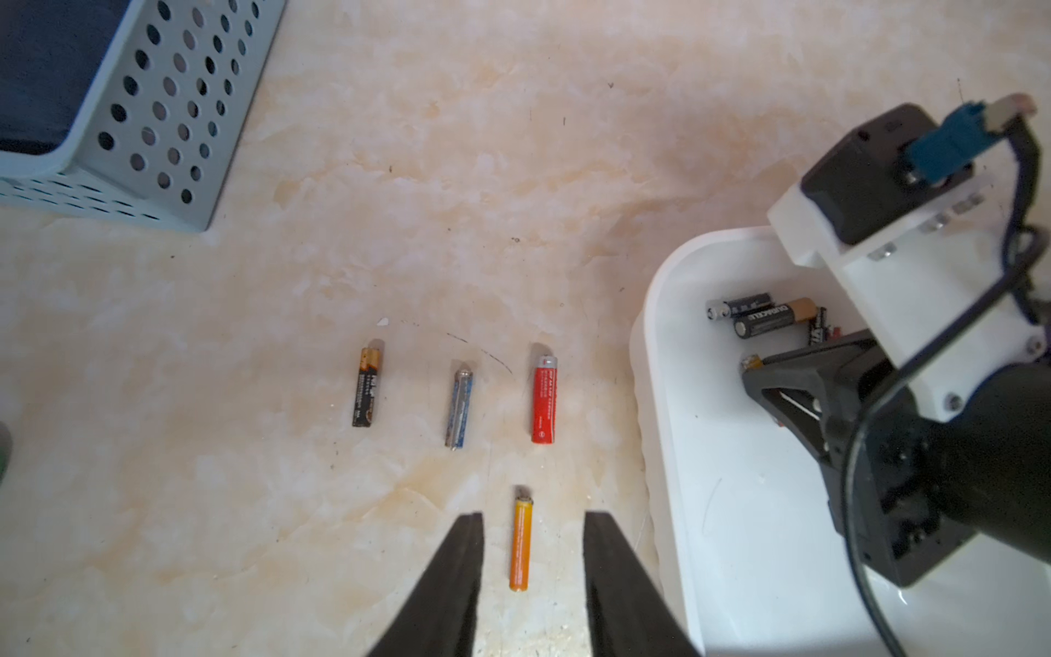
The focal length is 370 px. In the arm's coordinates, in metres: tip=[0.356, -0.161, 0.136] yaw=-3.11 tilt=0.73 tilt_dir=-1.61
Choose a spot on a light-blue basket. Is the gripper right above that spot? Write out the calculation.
Light-blue basket: at (159, 114)
Going straight down, the gripper lands at: (516, 474)
Error right in the image ≈ -0.192 m
Error up in the image ≈ 0.177 m
Image right, in the arm's axes = (cos(yaw), sin(yaw)) = (cos(-3.11), sin(-3.11)) = (-1.000, -0.032)
Image up, in the arm's axes = (-sin(yaw), cos(yaw)) = (0.032, -1.000)
Move = error right × image right + error up × image up = -0.192 × (-1.000, -0.032) + 0.177 × (0.032, -1.000) = (0.198, -0.171) m
Goal = tip + move = (0.356, -0.161) + (0.198, -0.171) = (0.554, -0.332) m
Length of the move = √(0.198² + (-0.171)²) = 0.262 m
Lined up (within 0.02 m)? 0.262 ≥ 0.02, so no
